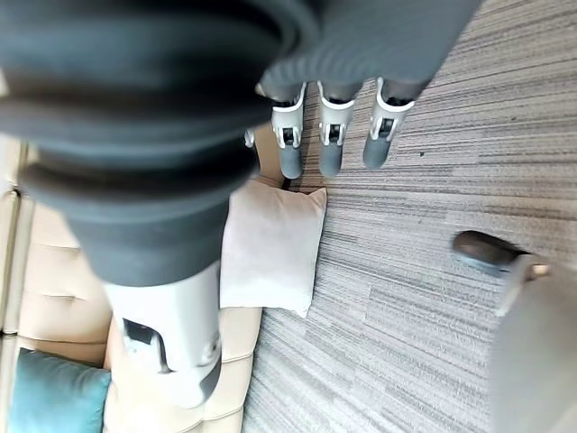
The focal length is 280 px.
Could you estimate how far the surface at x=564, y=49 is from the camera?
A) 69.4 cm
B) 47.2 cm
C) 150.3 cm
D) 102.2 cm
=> B
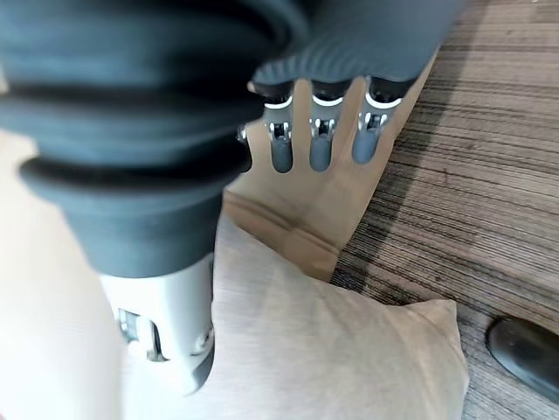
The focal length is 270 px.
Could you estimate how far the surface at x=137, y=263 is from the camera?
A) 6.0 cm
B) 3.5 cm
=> A
